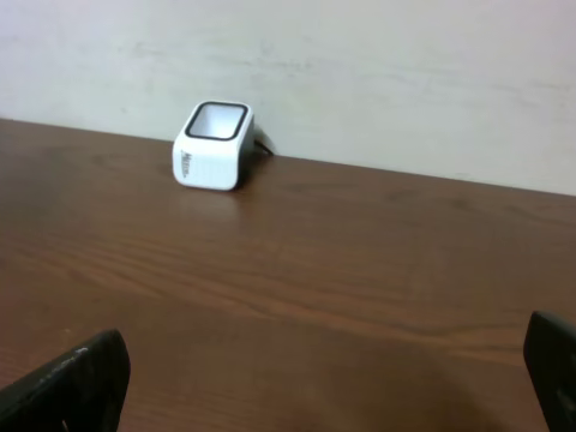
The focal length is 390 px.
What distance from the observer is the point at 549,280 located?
37.6 centimetres

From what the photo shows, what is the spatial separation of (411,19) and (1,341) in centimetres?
54.3

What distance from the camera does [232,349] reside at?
0.303m

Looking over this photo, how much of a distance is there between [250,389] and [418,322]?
15.1 centimetres

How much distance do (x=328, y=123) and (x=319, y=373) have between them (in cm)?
39.7

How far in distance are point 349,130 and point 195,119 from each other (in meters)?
0.223

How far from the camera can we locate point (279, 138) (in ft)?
2.032

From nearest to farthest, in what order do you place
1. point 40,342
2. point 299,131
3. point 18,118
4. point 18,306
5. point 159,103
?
point 40,342 → point 18,306 → point 299,131 → point 159,103 → point 18,118

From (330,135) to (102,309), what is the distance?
39.4 cm

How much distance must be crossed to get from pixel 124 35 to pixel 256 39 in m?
0.211

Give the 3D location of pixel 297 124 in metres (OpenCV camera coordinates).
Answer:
(0.015, -0.141, 0.600)

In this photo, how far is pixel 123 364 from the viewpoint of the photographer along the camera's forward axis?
0.289 feet

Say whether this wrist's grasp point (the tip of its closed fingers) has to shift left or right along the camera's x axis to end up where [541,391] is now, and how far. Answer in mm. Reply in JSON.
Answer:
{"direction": "right", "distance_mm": 49}

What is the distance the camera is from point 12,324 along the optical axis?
0.323 m

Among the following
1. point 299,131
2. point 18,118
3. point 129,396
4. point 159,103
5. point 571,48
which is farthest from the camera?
point 18,118

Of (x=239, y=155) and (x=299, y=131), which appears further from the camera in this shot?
(x=299, y=131)

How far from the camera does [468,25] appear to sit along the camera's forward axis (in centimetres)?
47.5

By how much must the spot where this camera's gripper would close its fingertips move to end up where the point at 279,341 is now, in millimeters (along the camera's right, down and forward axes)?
(-13, 65, 215)

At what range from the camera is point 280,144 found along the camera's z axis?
0.623 m

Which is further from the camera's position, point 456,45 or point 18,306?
point 456,45

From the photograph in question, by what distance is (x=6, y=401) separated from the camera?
6.5 centimetres

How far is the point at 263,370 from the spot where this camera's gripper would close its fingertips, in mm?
209

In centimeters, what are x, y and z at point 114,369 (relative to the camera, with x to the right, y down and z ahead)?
(-3.6, 3.2, 8.4)

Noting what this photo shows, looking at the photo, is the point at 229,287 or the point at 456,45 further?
the point at 456,45

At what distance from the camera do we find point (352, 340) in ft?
1.019

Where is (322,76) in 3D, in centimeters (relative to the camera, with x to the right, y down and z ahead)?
(5.0, -20.1, 55.5)

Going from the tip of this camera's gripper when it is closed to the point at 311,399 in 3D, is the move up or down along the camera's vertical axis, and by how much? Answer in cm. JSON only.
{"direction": "down", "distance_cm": 9.2}
